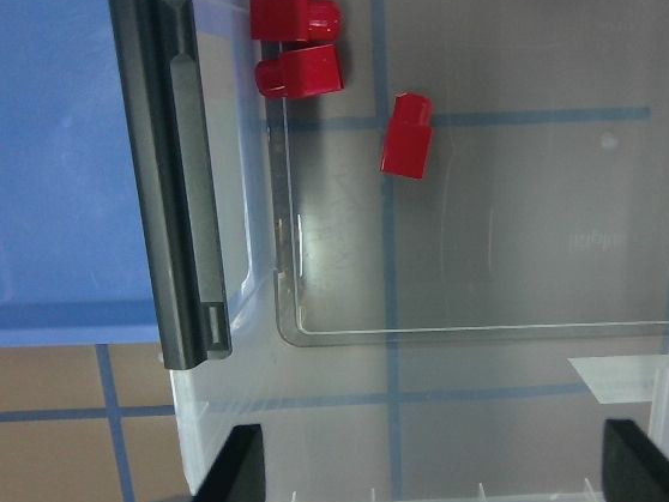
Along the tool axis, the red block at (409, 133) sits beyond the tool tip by 23.4 cm.
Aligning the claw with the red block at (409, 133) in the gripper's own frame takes 0.1 cm to the right and 10.1 cm up.
